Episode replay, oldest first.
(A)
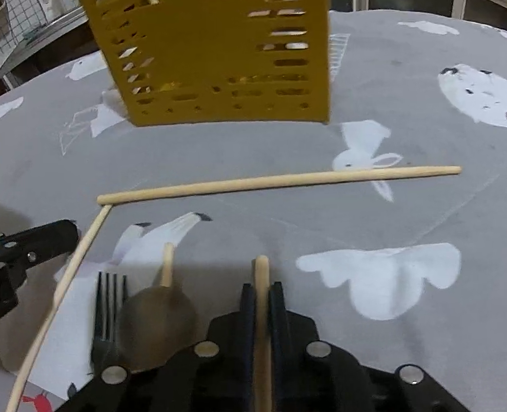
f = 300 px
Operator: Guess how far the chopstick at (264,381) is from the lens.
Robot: 106mm.
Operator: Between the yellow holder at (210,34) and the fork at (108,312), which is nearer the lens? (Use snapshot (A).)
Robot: The fork.
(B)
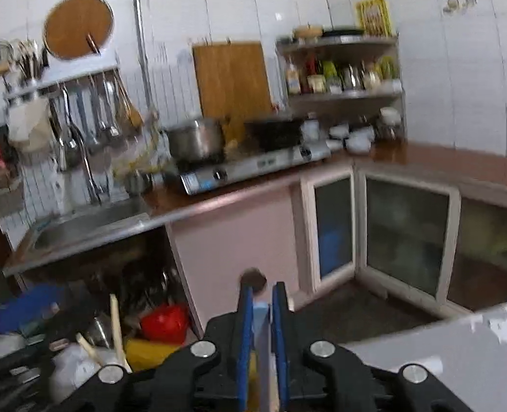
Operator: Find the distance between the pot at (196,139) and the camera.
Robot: 1186mm.
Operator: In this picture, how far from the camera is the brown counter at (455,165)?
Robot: 1064mm.
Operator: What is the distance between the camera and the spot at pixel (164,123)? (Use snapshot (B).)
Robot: 1472mm.
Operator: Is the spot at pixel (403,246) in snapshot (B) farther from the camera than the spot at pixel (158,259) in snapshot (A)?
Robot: Yes.
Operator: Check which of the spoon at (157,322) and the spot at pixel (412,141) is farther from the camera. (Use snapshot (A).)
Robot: The spot at pixel (412,141).
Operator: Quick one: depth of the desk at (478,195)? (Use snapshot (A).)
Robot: 139mm.
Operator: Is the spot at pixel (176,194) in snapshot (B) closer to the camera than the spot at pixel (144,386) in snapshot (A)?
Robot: No.
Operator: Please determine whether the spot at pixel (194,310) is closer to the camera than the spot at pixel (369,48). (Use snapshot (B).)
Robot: Yes.
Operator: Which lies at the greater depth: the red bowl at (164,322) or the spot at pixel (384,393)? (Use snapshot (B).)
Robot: The red bowl at (164,322).
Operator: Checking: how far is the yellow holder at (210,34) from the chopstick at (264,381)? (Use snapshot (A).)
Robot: 181mm.
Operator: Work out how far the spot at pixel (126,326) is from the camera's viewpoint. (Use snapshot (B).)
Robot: 1221mm.
